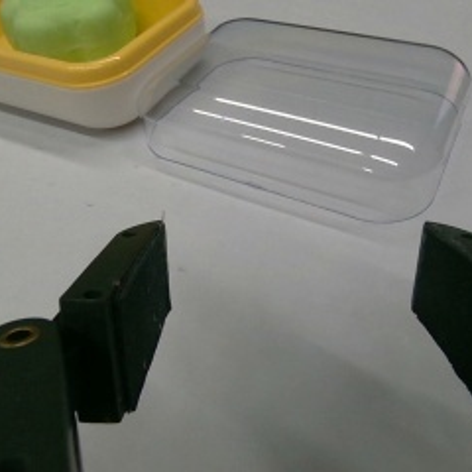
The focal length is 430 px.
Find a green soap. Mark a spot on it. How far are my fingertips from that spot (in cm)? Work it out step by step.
Where the fingertips would meet: pixel (288, 260), depth ≈ 11.2 cm
Green soap: pixel (65, 30), depth ≈ 19.5 cm
Ahead = object depth − fingertip depth = 19.5 − 11.2 = 8.3 cm
Right of the fingertips ≈ -9.6 cm
Down from the fingertips ≈ -10.1 cm
Distance = √(ahead² + right² + down²) = √(8.3² + (-9.6)² + (-10.1)²) = 16.2 cm
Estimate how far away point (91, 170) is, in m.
0.188
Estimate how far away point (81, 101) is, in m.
0.185
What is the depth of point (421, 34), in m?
0.248
